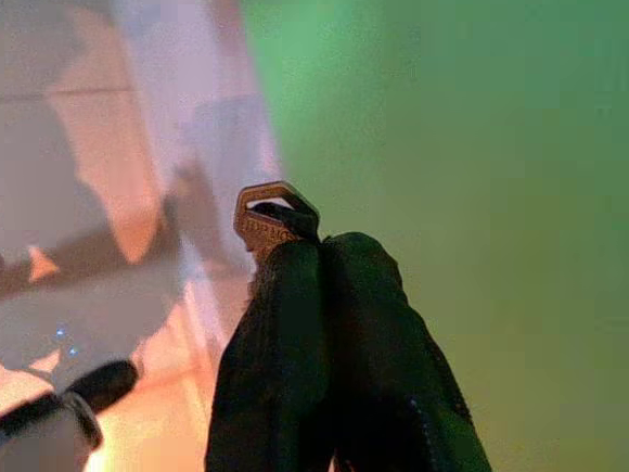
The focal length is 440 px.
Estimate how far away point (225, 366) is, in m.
0.07
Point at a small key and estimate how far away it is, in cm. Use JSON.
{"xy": [266, 224], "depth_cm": 10.0}
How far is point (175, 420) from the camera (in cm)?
63.9
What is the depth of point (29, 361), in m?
0.59
